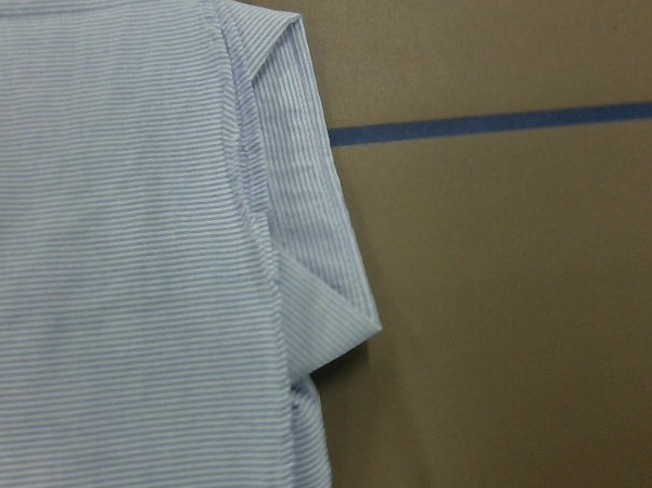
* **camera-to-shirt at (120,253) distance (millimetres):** 211
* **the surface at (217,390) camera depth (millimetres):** 202
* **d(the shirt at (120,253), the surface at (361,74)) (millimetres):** 145
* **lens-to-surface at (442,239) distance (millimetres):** 239
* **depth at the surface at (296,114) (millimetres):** 243
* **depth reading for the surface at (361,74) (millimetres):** 256
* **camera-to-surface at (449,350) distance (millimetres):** 228
